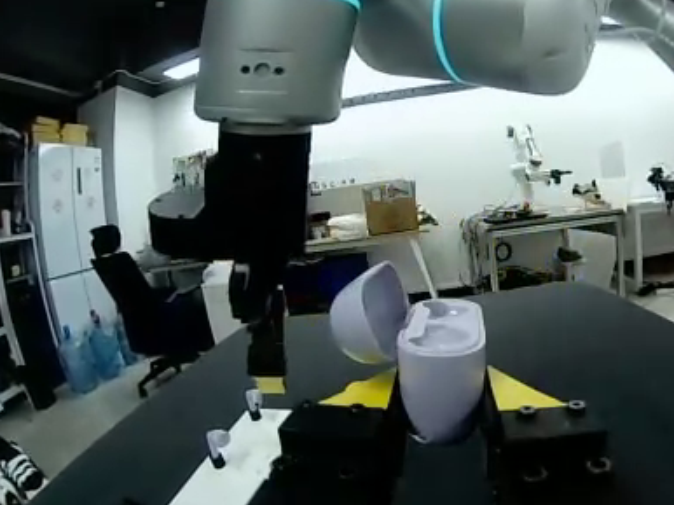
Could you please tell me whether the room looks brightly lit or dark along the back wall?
The back wall looks brightly lit and white.
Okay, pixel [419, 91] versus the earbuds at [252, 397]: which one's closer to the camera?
earbuds at [252, 397]
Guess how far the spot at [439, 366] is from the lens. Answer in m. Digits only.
0.09
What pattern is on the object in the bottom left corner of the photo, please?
Black and white markings
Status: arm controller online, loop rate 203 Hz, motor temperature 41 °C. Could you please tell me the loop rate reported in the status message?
203 Hz
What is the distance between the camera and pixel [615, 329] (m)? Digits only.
0.36
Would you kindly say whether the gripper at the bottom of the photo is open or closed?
It is closed around a pale, open-lidded container.
